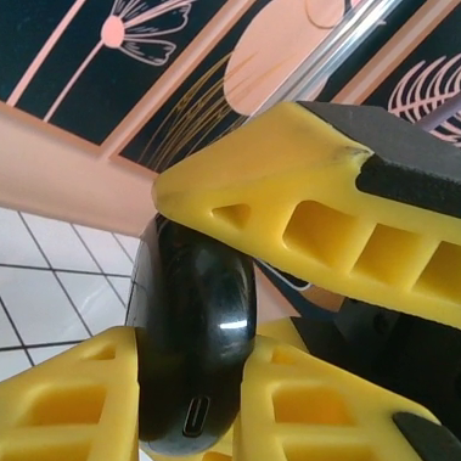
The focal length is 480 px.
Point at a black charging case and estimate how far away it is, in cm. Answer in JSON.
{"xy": [190, 309], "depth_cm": 7.9}
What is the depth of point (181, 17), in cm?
59.7
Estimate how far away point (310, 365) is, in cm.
7.5
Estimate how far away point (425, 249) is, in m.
0.080
